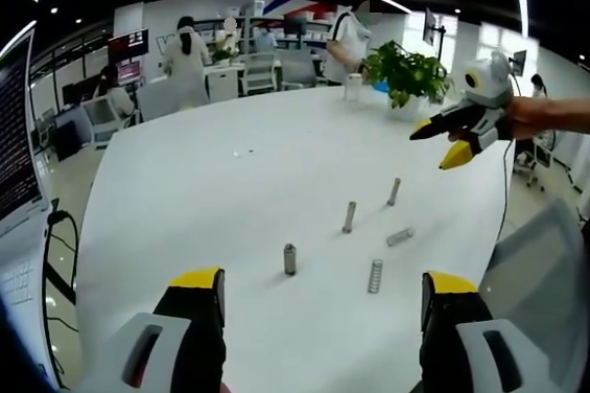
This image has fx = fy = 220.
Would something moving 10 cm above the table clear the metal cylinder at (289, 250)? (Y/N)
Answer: Y
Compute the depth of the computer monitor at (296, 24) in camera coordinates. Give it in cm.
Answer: about 337.9 cm
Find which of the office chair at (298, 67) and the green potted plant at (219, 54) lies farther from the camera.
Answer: the green potted plant
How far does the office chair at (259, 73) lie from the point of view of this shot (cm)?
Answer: about 273.5 cm
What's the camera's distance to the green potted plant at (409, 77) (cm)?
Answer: about 74.9 cm
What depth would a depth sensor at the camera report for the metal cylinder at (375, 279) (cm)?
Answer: about 27.5 cm
